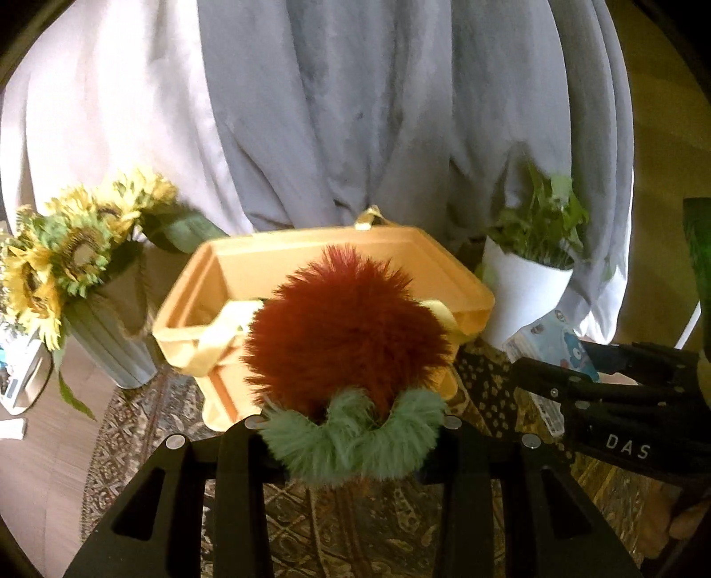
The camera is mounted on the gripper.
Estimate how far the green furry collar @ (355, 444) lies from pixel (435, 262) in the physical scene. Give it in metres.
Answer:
Somewhere around 0.259 m.
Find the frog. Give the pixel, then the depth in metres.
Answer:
I'd need a view that shows the frog, and this one doesn't.
